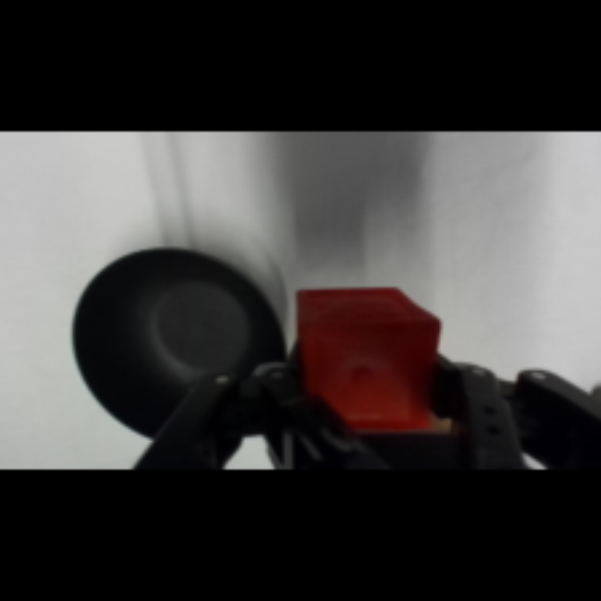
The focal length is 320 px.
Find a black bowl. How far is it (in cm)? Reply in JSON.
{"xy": [175, 336], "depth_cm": 32.1}
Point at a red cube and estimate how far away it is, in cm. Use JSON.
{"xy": [366, 358], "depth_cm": 12.7}
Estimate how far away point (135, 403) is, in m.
0.30
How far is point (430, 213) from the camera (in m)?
0.28
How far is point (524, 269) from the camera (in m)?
0.29
